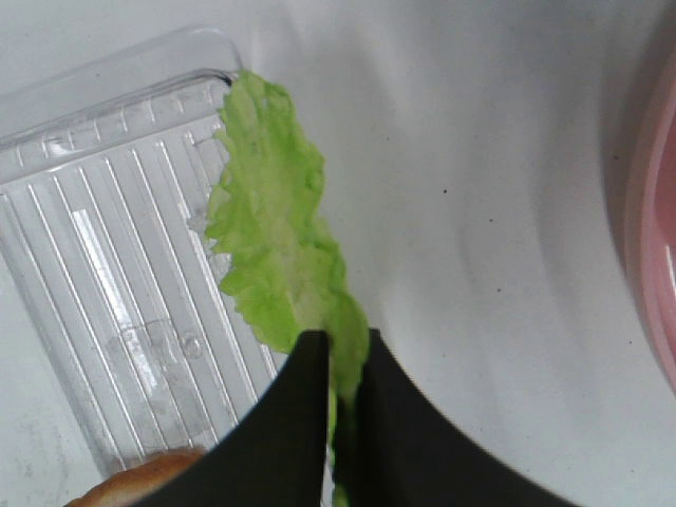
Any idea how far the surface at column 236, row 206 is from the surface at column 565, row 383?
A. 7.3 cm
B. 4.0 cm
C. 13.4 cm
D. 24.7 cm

C

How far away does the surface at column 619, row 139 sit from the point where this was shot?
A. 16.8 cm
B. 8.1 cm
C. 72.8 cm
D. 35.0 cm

A

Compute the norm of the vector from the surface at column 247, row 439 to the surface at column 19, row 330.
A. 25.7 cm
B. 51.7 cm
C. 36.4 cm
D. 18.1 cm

D

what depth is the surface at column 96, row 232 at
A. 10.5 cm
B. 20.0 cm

B

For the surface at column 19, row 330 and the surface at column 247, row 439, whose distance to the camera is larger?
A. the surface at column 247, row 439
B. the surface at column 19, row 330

B

